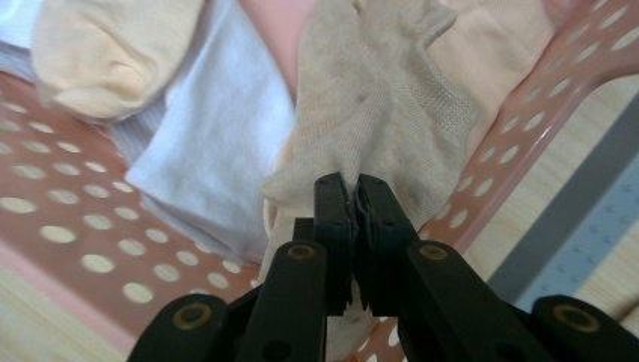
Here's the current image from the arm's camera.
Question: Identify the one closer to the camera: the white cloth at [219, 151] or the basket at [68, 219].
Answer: The basket.

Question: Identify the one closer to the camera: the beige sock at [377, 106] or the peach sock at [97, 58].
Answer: The beige sock.

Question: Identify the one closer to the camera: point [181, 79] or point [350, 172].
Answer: Point [350, 172].

